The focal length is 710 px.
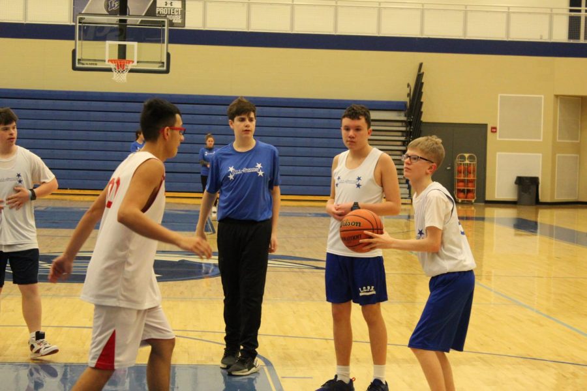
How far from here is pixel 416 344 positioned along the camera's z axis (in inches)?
148

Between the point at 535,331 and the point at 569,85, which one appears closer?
the point at 535,331

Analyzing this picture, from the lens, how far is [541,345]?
5.67 metres

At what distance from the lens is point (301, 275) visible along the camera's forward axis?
8695 mm

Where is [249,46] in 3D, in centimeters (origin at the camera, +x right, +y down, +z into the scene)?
(-128, -433, 2061)

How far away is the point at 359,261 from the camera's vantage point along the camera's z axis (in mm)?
4445

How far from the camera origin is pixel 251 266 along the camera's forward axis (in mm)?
4902

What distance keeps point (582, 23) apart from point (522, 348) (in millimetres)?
18558

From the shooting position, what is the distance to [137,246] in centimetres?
323

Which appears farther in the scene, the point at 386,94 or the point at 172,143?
the point at 386,94

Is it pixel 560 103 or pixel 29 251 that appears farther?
pixel 560 103

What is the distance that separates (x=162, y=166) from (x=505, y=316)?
4526mm

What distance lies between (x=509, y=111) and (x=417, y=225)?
744 inches

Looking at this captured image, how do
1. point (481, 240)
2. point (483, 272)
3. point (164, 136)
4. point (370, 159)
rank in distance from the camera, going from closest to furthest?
1. point (164, 136)
2. point (370, 159)
3. point (483, 272)
4. point (481, 240)

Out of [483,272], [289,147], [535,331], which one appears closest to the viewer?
[535,331]

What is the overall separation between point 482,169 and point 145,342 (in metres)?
19.5

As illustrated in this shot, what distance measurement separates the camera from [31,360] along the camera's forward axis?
16.1 feet

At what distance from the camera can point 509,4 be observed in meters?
22.5

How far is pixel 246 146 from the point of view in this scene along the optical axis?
505 centimetres

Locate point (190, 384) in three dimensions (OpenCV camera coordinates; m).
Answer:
(-0.65, 1.20, 4.51)

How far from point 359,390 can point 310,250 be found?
638 cm

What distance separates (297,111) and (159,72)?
716 centimetres

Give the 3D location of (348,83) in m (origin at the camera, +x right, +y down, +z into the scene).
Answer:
(1.64, -3.34, 21.19)
